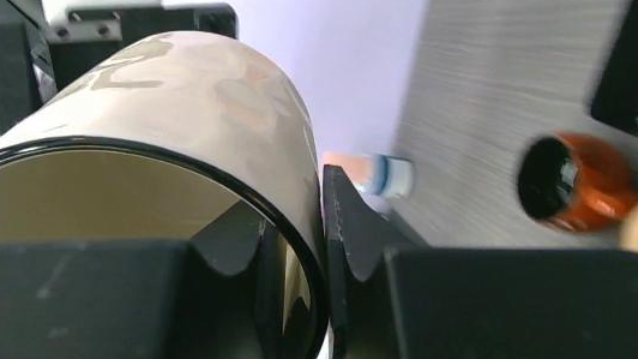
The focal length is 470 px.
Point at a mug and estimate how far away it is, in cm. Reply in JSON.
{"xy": [558, 169], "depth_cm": 40.6}
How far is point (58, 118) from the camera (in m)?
0.093
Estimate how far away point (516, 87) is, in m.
0.515
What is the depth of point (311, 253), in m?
0.094
